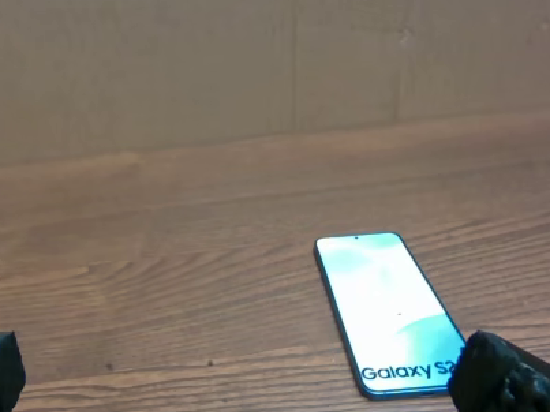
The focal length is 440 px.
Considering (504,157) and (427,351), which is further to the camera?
(504,157)

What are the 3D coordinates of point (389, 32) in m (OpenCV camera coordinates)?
(0.147, -0.226, 0.593)

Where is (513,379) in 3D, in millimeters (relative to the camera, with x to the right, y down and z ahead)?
(43, 31, 85)

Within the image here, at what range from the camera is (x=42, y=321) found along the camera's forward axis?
1.061 ft

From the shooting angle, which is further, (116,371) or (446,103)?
(446,103)

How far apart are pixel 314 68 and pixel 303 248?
29.3 centimetres

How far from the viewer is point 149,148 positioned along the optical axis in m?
0.596

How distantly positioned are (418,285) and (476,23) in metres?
0.430

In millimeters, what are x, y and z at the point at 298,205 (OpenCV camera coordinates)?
(22, -1, 463)

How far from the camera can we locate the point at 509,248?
399 millimetres

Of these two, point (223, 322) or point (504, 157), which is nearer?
point (223, 322)

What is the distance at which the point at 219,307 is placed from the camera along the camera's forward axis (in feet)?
1.110

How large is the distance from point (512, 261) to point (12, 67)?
0.574m

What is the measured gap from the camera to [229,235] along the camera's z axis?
41.9cm

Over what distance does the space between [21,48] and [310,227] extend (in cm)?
40.9

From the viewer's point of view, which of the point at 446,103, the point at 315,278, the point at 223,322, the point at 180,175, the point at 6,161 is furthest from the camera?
the point at 446,103

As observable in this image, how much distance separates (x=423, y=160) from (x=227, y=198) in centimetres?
24.1

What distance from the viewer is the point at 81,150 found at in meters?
0.577

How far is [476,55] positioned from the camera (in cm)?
63.3

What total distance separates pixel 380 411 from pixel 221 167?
0.345 metres

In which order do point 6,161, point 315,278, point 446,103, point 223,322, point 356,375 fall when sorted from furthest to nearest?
point 446,103 > point 6,161 > point 315,278 > point 223,322 > point 356,375

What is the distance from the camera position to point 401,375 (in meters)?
0.279

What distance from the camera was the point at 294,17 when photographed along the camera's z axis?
21.95 inches
